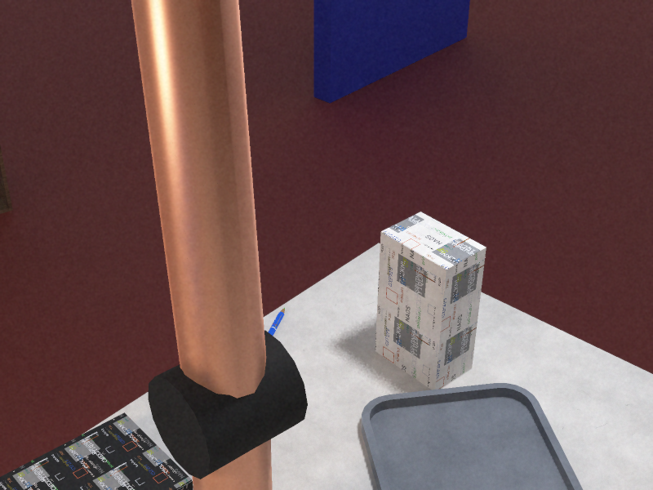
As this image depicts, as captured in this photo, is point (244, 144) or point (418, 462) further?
point (418, 462)

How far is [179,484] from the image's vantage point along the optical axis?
2.963 feet

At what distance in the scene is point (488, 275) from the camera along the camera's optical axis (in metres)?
2.529

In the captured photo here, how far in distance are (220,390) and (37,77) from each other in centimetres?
303.3

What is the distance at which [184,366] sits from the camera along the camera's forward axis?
71.4 centimetres

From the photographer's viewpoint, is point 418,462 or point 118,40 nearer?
point 418,462

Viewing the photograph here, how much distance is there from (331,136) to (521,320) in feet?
6.735

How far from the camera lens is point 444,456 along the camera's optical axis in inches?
38.37

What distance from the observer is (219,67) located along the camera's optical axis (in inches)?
23.34

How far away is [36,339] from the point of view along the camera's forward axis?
2.298 meters

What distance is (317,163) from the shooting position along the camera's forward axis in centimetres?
300.9

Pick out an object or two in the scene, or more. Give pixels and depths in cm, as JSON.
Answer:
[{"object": "box", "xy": [428, 299], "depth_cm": 100.5}]

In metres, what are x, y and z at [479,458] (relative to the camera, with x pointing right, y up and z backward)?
(0.149, -0.208, -0.972)

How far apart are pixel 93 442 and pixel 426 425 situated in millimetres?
329

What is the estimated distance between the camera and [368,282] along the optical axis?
1222 mm

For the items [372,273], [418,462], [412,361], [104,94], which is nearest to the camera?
[418,462]

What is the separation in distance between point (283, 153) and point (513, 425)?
2.124 meters

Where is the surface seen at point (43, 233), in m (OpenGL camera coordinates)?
(-0.758, 0.030, -2.670)
